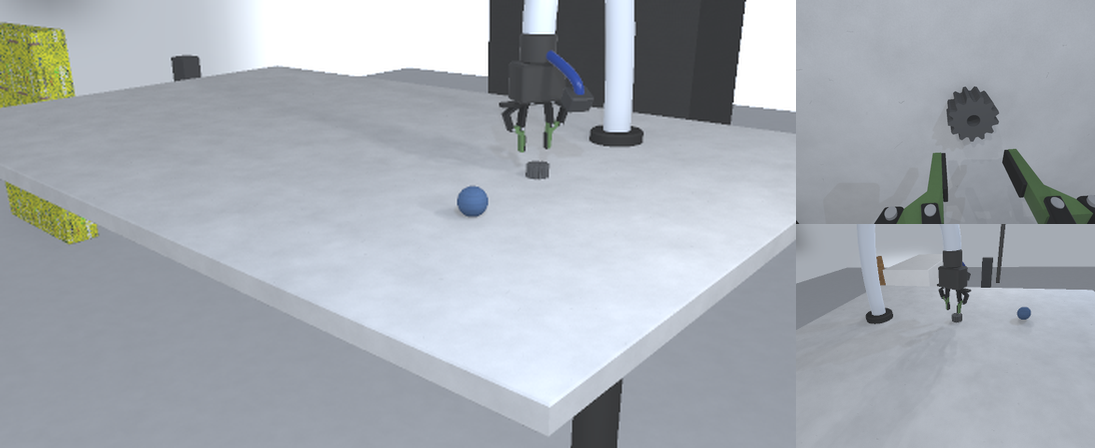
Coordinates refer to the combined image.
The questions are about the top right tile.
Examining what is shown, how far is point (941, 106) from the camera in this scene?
0.409 feet

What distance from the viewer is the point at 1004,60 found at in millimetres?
111

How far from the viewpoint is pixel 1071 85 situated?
0.121 metres

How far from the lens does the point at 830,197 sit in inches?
6.67

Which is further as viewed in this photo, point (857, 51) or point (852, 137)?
point (852, 137)

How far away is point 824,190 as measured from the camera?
16.4 centimetres

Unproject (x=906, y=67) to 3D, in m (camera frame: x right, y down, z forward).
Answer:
(-0.026, -0.030, 0.110)

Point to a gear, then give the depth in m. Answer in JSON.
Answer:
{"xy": [969, 109], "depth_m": 0.104}

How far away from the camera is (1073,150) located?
151 millimetres

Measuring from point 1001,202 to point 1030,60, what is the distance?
0.501 feet

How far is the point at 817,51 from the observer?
103mm

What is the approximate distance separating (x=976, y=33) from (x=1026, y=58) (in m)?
0.038

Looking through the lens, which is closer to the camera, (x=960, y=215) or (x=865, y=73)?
(x=865, y=73)

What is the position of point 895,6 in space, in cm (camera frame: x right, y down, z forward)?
(-2.9, -6.0, 9.4)

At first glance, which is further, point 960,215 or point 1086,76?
point 960,215

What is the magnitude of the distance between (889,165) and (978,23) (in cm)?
13.5

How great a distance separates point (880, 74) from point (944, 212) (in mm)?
166

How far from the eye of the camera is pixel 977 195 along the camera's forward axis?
176 mm
